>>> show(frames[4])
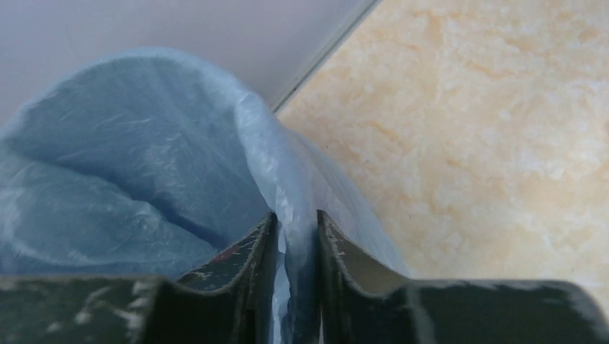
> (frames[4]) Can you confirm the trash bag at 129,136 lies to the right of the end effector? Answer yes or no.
no
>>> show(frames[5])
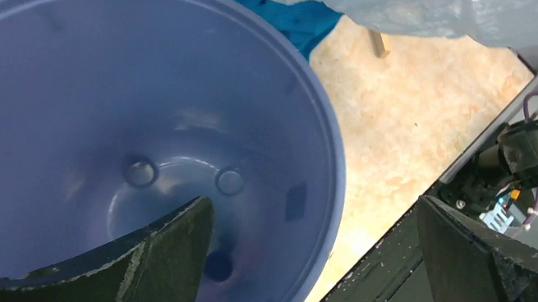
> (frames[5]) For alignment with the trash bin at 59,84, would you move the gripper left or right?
left
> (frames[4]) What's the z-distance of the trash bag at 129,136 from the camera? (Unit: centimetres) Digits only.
21.1
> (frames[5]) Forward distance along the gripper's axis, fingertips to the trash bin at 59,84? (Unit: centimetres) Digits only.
11.3
